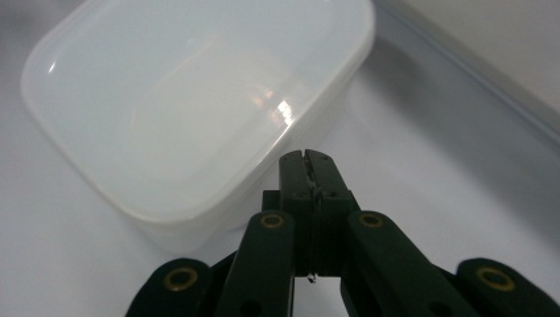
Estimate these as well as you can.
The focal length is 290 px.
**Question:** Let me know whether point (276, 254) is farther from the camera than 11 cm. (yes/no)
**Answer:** No.

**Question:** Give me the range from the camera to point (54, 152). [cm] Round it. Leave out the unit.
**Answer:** 17

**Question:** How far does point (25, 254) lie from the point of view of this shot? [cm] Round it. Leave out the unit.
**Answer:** 16

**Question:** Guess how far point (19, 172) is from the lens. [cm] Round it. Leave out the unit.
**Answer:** 17

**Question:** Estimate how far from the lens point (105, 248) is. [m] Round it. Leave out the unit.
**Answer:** 0.15

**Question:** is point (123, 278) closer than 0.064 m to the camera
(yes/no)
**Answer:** No.

